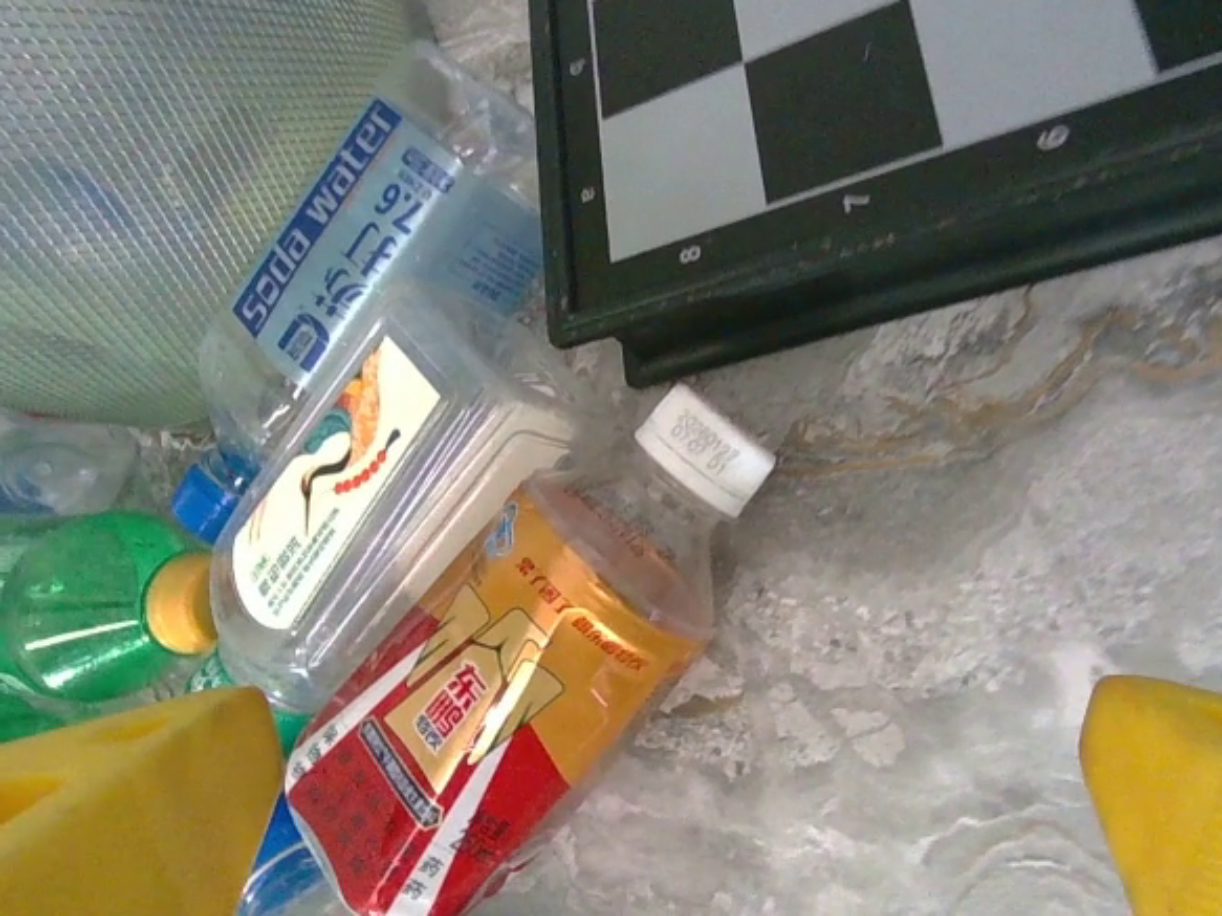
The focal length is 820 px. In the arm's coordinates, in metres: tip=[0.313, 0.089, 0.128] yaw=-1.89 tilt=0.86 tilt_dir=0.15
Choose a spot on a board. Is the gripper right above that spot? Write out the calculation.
Board: at (826, 120)
Going straight down, the gripper lands at: (903, 691)
Offset right in the image ≈ 0.005 m (as if seen from straight overhead; perspective puts the point's pixel left of the landing spot)
Offset up in the image ≈ 0.123 m
Image right, in the arm's axes = (cos(yaw), sin(yaw)) = (cos(-1.89), sin(-1.89)) = (-0.314, -0.949)
Image up, in the arm's axes = (-sin(yaw), cos(yaw)) = (0.949, -0.314)
Move = offset right · image right + offset up · image up = 0.005 · (-0.314, -0.949) + 0.123 · (0.949, -0.314) = (0.115, -0.043) m
Target = tip + move = (0.313, 0.089) + (0.115, -0.043) = (0.428, 0.046) m
Length of the move = √(0.115² + (-0.043)²) = 0.123 m
Lined up (within 0.02 m)? 0.123 ≥ 0.02, so no
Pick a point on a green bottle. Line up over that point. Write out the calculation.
Green bottle: at (105, 592)
Going straight down, the gripper lands at: (903, 691)
Offset right in the image ≈ -0.231 m
Offset up in the image ≈ 0.031 m
Image right, in the arm's axes = (cos(yaw), sin(yaw)) = (cos(-1.89), sin(-1.89)) = (-0.314, -0.949)
Image up, in the arm's axes = (-sin(yaw), cos(yaw)) = (0.949, -0.314)
Move = offset right · image right + offset up · image up = -0.231 · (-0.314, -0.949) + 0.031 · (0.949, -0.314) = (0.102, 0.209) m
Target = tip + move = (0.313, 0.089) + (0.102, 0.209) = (0.415, 0.298) m
Length of the move = √(0.102² + 0.209²) = 0.233 m
Lined up before moving (within 0.02 m)? 0.233 ≥ 0.02, so no
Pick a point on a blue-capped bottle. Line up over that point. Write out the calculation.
Blue-capped bottle: at (426, 193)
Going straight down, the gripper lands at: (903, 691)
Offset right in the image ≈ -0.101 m
Offset up in the image ≈ 0.129 m
Image right, in the arm's axes = (cos(yaw), sin(yaw)) = (cos(-1.89), sin(-1.89)) = (-0.314, -0.949)
Image up, in the arm's axes = (-sin(yaw), cos(yaw)) = (0.949, -0.314)
Move = offset right · image right + offset up · image up = -0.101 · (-0.314, -0.949) + 0.129 · (0.949, -0.314) = (0.154, 0.055) m
Target = tip + move = (0.313, 0.089) + (0.154, 0.055) = (0.467, 0.144) m
Length of the move = √(0.154² + 0.055²) = 0.164 m
Lined up before moving (within 0.02 m)? 0.164 ≥ 0.02, so no
